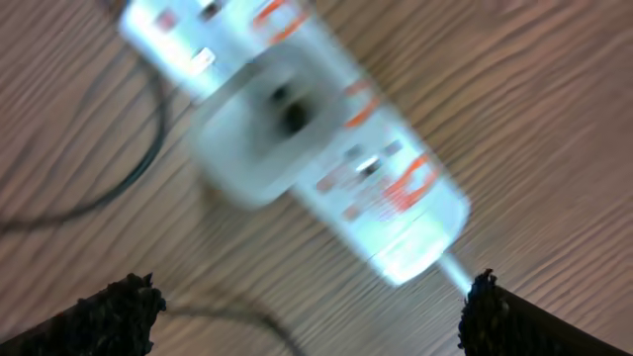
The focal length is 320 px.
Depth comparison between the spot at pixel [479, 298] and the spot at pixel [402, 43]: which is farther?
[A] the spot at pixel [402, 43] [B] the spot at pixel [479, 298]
[A] the spot at pixel [402, 43]
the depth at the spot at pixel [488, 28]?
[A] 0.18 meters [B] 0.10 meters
[A] 0.18 meters
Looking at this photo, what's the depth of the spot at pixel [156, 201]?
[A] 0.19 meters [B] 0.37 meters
[A] 0.19 meters
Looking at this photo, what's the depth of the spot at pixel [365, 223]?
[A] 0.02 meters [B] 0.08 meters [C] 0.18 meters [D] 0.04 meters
[C] 0.18 meters
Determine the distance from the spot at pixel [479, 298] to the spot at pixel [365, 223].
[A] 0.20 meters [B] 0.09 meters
[B] 0.09 meters
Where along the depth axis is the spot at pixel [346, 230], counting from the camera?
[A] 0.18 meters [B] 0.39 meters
[A] 0.18 meters
